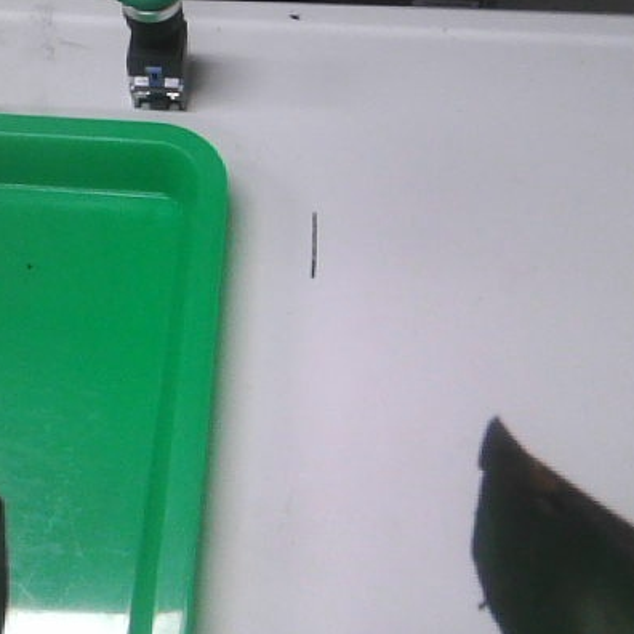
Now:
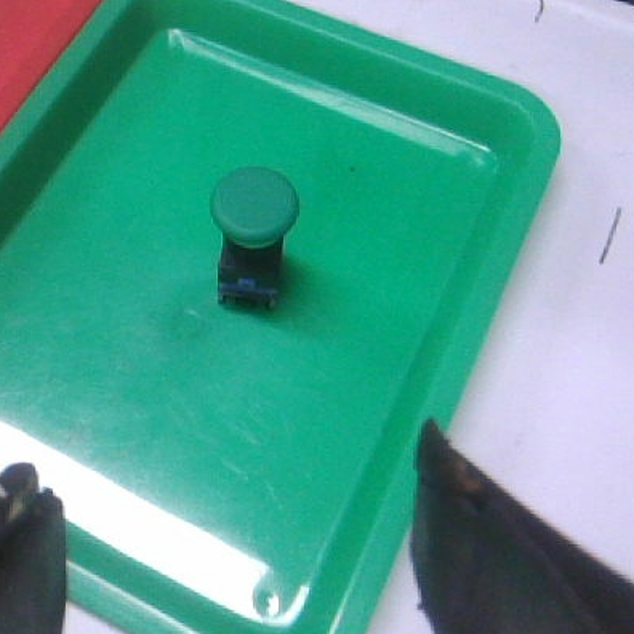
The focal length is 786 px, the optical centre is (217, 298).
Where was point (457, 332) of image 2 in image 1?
[178, 413]
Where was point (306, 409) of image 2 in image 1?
[51, 561]
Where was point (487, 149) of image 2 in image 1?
[164, 197]
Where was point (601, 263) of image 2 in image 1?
[313, 276]
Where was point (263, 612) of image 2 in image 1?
out of view
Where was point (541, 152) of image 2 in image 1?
[210, 186]
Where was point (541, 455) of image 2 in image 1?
[314, 505]
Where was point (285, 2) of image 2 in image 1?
out of view
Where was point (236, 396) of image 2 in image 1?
out of view
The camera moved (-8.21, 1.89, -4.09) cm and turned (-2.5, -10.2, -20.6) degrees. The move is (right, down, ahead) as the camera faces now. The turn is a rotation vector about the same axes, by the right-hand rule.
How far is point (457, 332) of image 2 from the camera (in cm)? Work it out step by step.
In image 1: (178, 413)
Lens distortion: small
Without the rotation = (178, 413) rotated by (2.5, 10.2, 20.6) degrees = (283, 383)
Shift in x = 283 - 457 = -174 px
Pixels from centre = 283 - 217 = 66 px
Depth = (focal length * move right - pixels from centre * move ahead) / shift = (786 * (-8.21) - 66 * (-4.09)) / (-174) = (-6453.06 - (-269.94)) / (-174) = -6183.12 / (-174) = 35.5 cm
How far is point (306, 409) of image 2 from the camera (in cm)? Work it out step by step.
In image 1: (51, 561)
Lens distortion: small
Without the rotation = (51, 561) rotated by (2.5, 10.2, 20.6) degrees = (120, 469)
Shift in x = 120 - 306 = -186 px
Pixels from centre = 120 - 217 = -97 px
Depth = (focal length * move right - pixels from centre * move ahead) / shift = (786 * (-8.21) - (-97) * (-4.09)) / (-186) = (-6453.06 - 396.73) / (-186) = -6849.79 / (-186) = 36.8 cm
